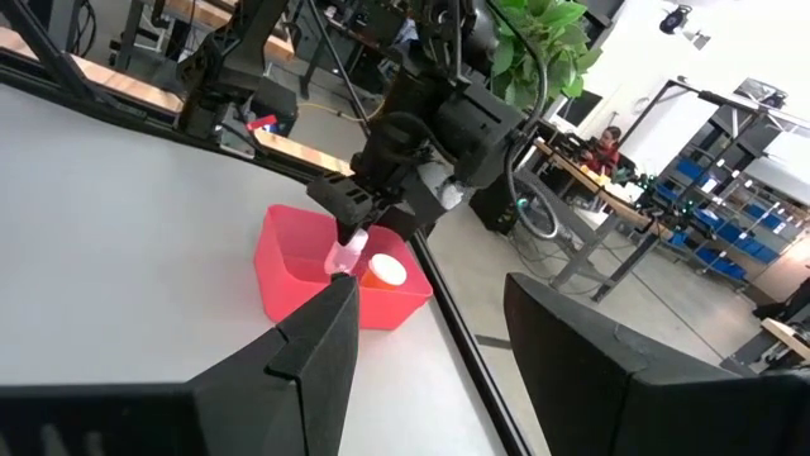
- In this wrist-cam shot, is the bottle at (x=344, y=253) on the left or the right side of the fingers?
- Left
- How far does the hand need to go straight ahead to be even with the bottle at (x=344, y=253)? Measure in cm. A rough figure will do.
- 30 cm
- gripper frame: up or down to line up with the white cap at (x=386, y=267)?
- Down
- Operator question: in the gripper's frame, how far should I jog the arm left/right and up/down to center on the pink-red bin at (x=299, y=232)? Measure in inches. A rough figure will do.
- 5 in left, 5 in down
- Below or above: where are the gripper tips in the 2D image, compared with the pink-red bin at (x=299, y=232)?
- Below
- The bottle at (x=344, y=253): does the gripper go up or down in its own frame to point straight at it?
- Down
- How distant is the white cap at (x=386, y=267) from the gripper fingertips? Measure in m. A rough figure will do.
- 0.36 m
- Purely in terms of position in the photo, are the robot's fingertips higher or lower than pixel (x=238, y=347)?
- Higher
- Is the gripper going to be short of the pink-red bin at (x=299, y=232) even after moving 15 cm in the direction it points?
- Yes
